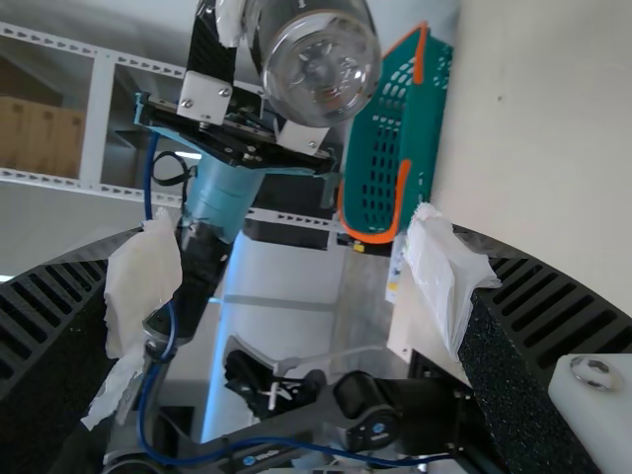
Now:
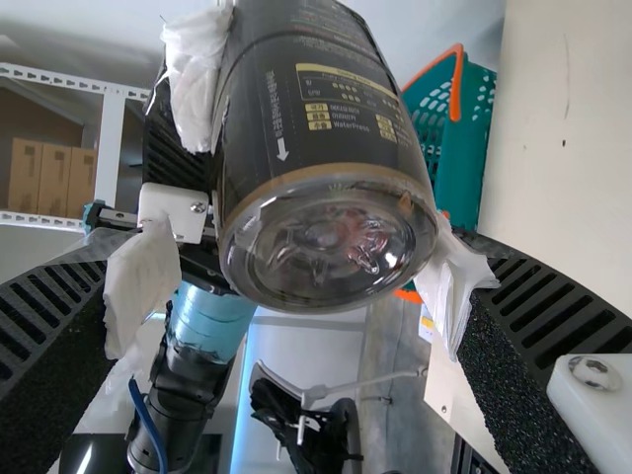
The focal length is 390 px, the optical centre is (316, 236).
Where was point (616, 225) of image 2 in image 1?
[533, 156]
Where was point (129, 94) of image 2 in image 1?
[119, 59]
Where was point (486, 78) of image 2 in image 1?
[444, 50]
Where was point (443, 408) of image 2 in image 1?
[404, 350]
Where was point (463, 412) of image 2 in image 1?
[418, 330]
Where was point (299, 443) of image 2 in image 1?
[271, 408]
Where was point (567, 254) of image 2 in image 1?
[499, 184]
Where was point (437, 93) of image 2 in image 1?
[406, 67]
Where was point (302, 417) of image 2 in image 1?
[274, 384]
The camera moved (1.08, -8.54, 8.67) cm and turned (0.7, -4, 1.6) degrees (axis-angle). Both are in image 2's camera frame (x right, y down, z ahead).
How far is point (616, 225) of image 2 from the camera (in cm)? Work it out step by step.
Same point in image 1: (533, 156)
Lens distortion: small
With the camera's turn undone = (533, 156) rotated by (-0.7, 4, -1.6) degrees = (567, 151)
Shift in y = 151 - 225 = -74 px
Pixels from centre = 151 - 236 = -85 px
Depth = (focal length * move down - pixels from centre * move ahead) / shift = (390 * (-8.54) - (-85) * 8.67) / (-74) = (-3330.6 - (-736.95)) / (-74) = -2593.65 / (-74) = 35.0 cm
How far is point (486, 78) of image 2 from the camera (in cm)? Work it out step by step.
Same point in image 1: (444, 50)
Lens distortion: small
With the camera's turn undone = (444, 50) rotated by (-0.7, 4, -1.6) degrees = (469, 47)
Shift in y = 47 - 78 = -31 px
Pixels from centre = 47 - 236 = -189 px
Depth = (focal length * move down - pixels from centre * move ahead) / shift = (390 * (-8.54) - (-189) * 8.67) / (-31) = (-3330.6 - (-1638.63)) / (-31) = -1691.97 / (-31) = 54.6 cm
